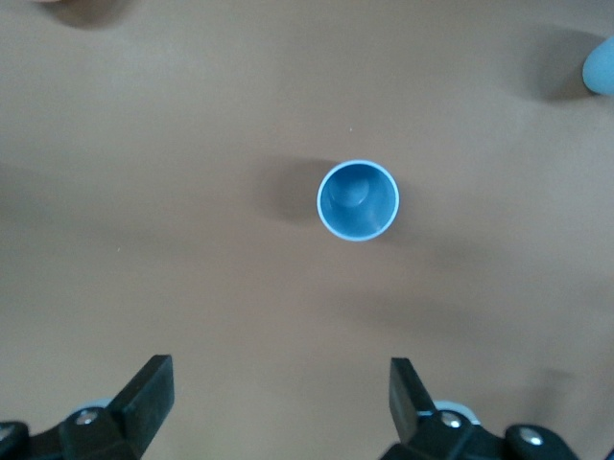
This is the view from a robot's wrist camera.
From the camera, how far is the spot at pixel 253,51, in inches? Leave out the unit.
16.6
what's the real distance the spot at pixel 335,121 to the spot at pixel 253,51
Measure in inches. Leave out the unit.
4.8
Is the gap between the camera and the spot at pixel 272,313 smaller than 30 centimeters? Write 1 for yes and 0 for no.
0
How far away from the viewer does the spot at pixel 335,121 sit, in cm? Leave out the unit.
43.8
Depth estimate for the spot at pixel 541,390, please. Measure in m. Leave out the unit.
0.524
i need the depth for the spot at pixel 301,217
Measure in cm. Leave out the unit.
46.9
